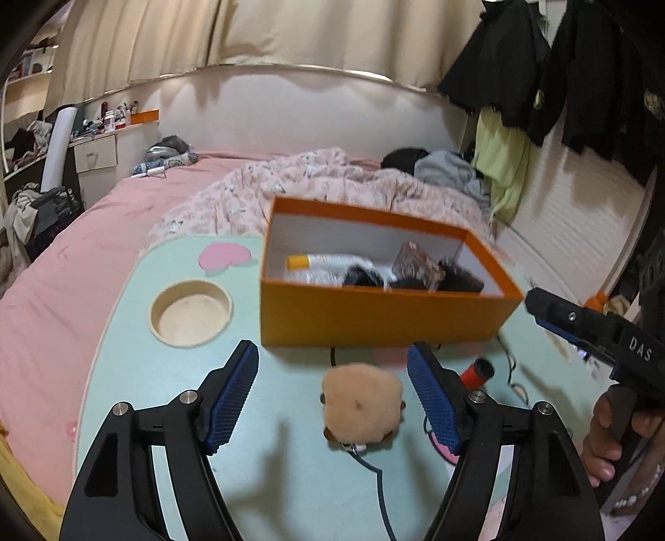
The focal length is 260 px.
When the pale green table located at 137,375 and the rumpled quilt located at 333,179 are compared by distance to the camera, the closer is the pale green table.
The camera is separated from the tan plush toy located at 360,402 by 5.5 inches.
As far as I can tell, the orange box located at 374,321 is 7.0 inches from the camera.
Point 350,216 appears at a camera distance of 10.3 inches.
